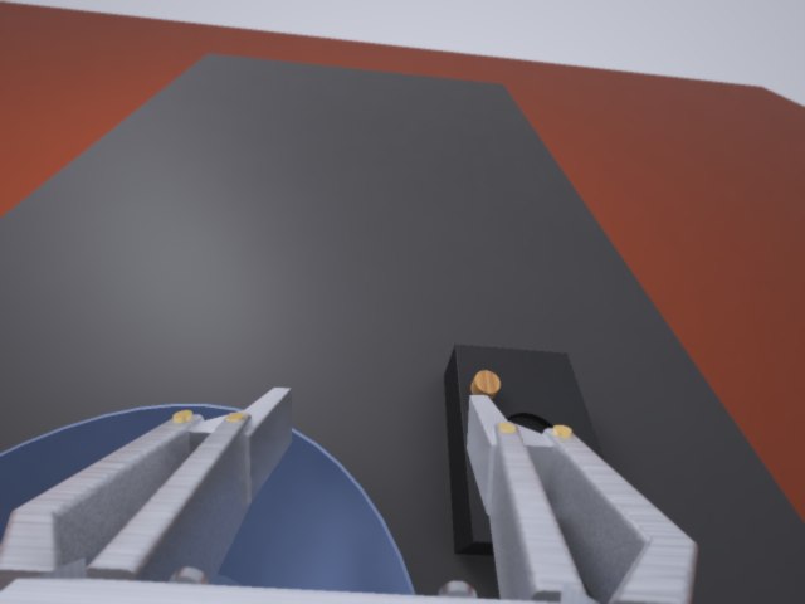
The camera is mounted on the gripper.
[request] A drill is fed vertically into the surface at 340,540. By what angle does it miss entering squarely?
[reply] about 51 degrees
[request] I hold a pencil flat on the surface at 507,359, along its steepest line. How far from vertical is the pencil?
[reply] about 90 degrees
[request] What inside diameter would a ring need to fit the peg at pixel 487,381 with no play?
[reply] about 1.4 centimetres
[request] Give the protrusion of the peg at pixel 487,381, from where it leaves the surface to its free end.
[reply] about 0.9 centimetres
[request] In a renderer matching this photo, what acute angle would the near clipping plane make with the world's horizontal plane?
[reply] about 42 degrees
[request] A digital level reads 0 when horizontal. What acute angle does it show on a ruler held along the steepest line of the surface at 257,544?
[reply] about 41 degrees
